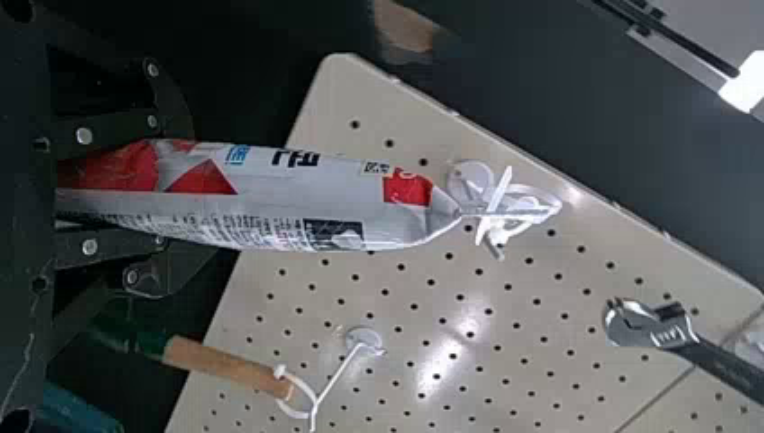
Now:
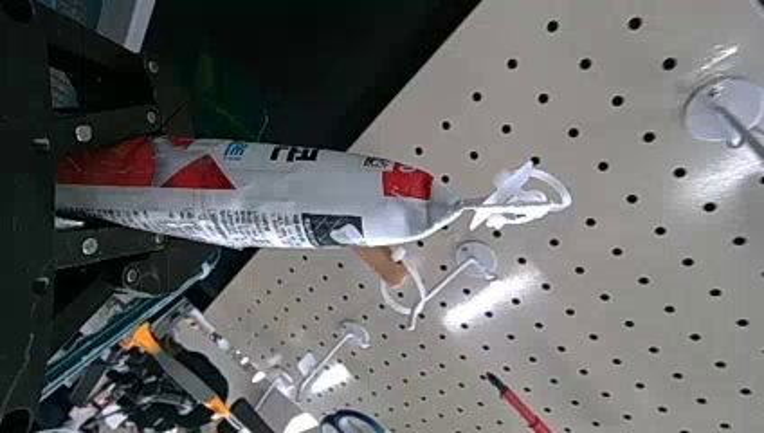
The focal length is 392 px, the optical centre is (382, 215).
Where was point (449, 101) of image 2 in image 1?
hidden
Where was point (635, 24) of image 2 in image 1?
[392, 143]
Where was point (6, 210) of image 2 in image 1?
on the gripper
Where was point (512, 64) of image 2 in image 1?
hidden
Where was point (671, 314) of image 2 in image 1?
[520, 329]
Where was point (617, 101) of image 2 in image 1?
hidden
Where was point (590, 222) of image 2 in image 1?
[431, 282]
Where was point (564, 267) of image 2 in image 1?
[431, 323]
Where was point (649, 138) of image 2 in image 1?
hidden
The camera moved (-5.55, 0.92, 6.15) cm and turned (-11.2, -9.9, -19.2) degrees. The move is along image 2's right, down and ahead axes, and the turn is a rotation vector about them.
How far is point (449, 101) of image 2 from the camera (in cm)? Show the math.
Same point in image 1: hidden, so can't triangulate
Estimated depth ≈ 26.6 cm
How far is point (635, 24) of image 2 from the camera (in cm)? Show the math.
Same point in image 1: (392, 143)
Lens distortion: small
With the camera's turn undone = (392, 143) rotated by (11.2, 9.9, 19.2) degrees = (501, 78)
Parallax in x = 501 − 635 = -134 px
Pixels from centre = 501 − 382 = 119 px
Depth = (focal length × move right − pixels from centre × move ahead) / parallax = (392 × (-5.55) − 119 × 6.15) / (-134) = (-2175.6 − 731.85) / (-134) = -2907.45 / (-134) = 21.7 cm
